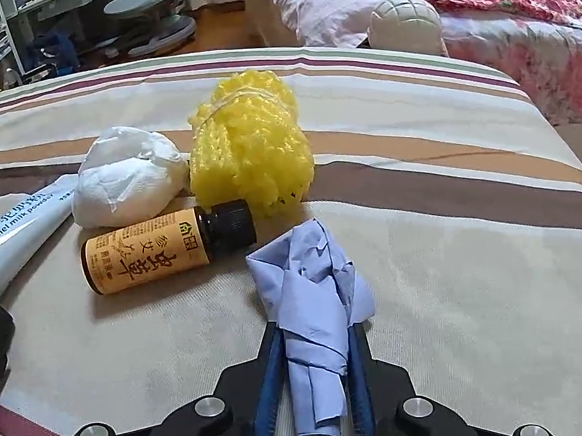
Question: If the white tube were pushed toward the left edge of the photo, would it get horizontally farther from the orange bottle near (158, 249)?
Answer: yes

Question: Which side should I shove the orange bottle near (158, 249) from, left or right, so it slides out of the frame across the closer side edge?
Answer: right

